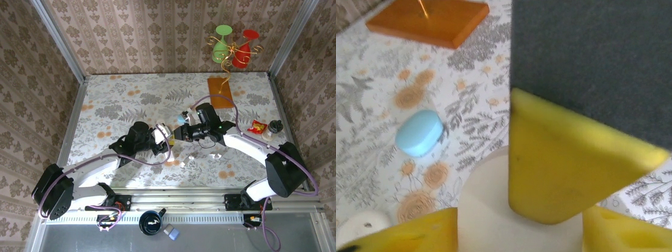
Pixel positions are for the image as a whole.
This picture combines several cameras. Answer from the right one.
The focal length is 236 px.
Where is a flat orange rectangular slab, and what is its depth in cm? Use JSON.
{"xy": [429, 19], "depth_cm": 43.3}
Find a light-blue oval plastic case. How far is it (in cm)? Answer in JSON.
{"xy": [420, 132], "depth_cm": 27.4}
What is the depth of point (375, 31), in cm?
45.7
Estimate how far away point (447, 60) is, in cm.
38.4
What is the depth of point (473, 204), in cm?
7.8
